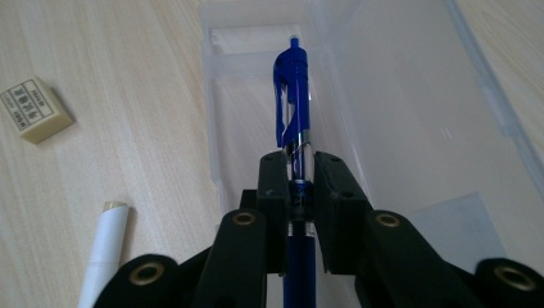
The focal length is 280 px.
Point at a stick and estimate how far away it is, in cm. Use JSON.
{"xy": [105, 250], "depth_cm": 12.8}
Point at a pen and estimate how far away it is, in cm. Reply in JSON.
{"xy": [294, 96], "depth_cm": 10.2}
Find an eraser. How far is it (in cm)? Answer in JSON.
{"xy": [35, 109], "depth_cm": 14.8}
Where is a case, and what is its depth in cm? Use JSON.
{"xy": [411, 116], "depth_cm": 17.8}
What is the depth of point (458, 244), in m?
0.10
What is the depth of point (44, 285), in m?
0.13
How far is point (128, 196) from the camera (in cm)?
14.8
